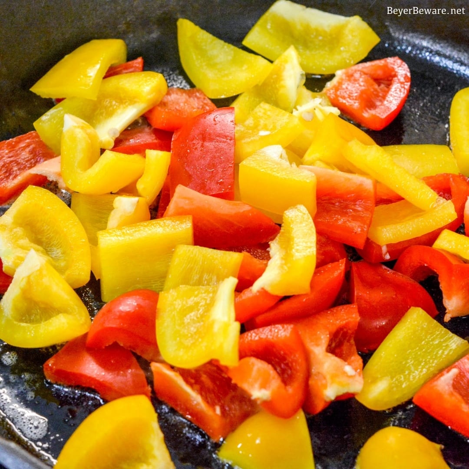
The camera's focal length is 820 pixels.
**Question:** Let's figure out how wide the curved pepper chunk at (105,107) is. (Unit: cm)
**Answer:** The physical width of the curved pepper chunk at (105,107) comes out to 2.3 centimeters.

**Question:** How far off is the curved pepper chunk at (105,107) from whoever took this picture, in cm?
**Answer:** The distance from the camera to the curved pepper chunk at (105,107) is 30.6 centimeters.

**Question:** What's the distance between the red bell pepper piece at (221,220) and the curved pepper chunk at (105,107), in cm?
**Answer:** The straight-line distance between the red bell pepper piece at (221,220) and the curved pepper chunk at (105,107) is 7.6 centimeters.

**Question:** How long is the curved pepper chunk at (105,107) please, in cm?
**Answer:** The physical length of the curved pepper chunk at (105,107) comes to roughly 5.0 centimeters.

